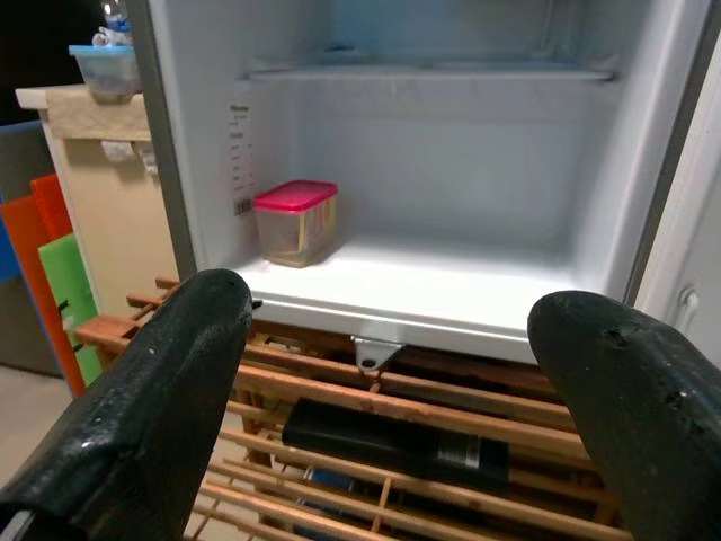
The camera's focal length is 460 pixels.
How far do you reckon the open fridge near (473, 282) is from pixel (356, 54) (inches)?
13.3 in.
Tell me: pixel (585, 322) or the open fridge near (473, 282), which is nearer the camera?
Pixel (585, 322).
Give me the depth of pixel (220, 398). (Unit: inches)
3.2 in.
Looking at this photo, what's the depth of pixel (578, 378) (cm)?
8.5 cm.
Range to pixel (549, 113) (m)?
0.455 m.
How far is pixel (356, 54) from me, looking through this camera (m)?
0.579 m.
